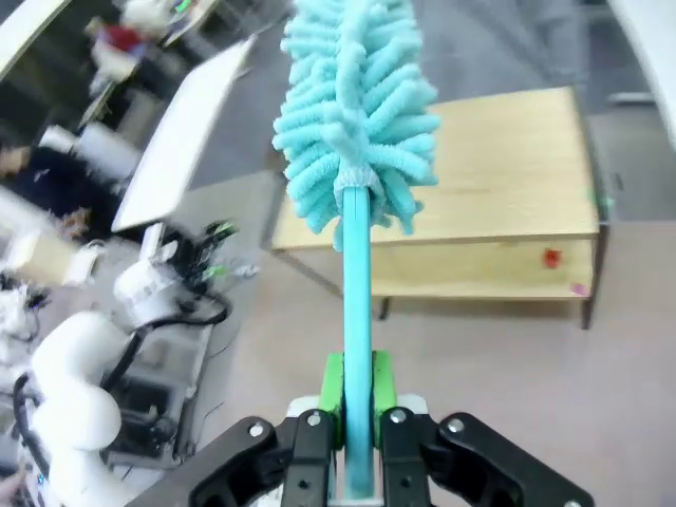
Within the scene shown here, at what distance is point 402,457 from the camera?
8.6cm

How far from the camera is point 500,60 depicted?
56.9 centimetres

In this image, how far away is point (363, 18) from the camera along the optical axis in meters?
0.133

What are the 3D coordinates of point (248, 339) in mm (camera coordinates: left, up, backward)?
(223, -196, -934)

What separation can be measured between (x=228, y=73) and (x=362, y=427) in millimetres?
2057

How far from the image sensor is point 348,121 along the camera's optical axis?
126mm

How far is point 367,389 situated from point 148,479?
2.452 m

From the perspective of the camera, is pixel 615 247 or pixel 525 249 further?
pixel 615 247

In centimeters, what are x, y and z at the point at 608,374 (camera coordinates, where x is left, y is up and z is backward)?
(-44.3, -18.3, -49.0)

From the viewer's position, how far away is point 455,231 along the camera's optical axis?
0.367m

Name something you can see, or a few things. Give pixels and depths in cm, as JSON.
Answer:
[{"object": "fluffy teal duster", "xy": [354, 117], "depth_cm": 12.7}, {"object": "shelf", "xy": [496, 180], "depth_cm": 36.5}]

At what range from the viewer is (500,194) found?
1.168 feet

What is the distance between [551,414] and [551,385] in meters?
0.050

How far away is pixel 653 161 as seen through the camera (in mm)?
1280

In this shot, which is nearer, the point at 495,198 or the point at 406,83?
the point at 406,83

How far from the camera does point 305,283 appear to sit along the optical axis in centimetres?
90.9

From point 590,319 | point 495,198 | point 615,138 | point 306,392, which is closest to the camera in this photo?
point 495,198

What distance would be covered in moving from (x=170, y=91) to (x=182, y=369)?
412.0 centimetres
